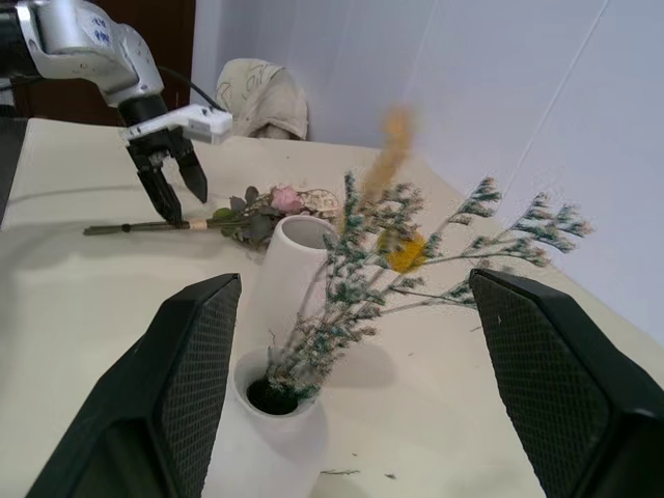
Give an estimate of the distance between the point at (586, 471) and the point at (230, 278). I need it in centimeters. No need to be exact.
about 8cm

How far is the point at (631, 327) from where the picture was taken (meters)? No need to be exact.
about 0.64m

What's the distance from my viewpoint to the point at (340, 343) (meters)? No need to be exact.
about 0.20m

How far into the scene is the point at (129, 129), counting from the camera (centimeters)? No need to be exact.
about 43cm

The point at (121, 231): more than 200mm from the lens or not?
yes

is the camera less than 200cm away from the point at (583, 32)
yes

